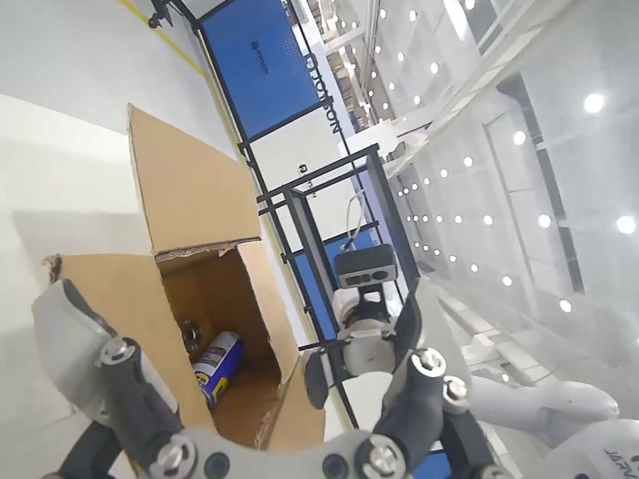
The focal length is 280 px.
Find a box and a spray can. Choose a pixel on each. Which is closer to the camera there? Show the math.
Box: at (208, 268), depth ≈ 56.7 cm
Spray can: at (220, 360), depth ≈ 47.1 cm
Compare the depths: 47.1 < 56.7
Closer: spray can
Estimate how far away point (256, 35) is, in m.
2.932
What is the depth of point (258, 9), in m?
2.862
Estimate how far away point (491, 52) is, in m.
3.401
